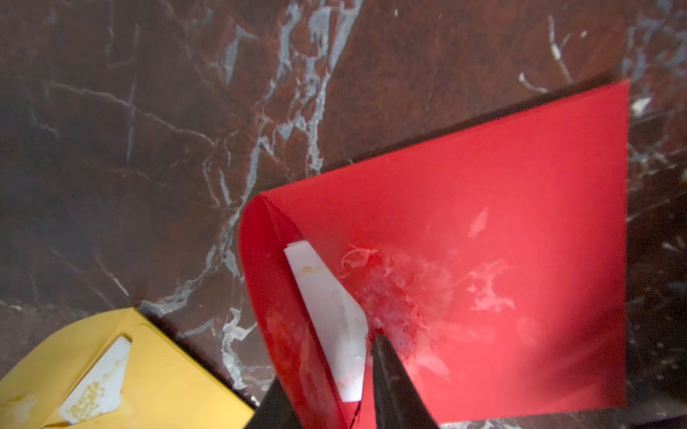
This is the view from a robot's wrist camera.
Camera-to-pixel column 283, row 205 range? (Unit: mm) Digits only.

85

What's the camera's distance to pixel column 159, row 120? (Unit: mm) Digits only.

86

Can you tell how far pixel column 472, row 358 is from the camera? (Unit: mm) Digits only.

92

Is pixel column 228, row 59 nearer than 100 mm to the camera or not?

yes

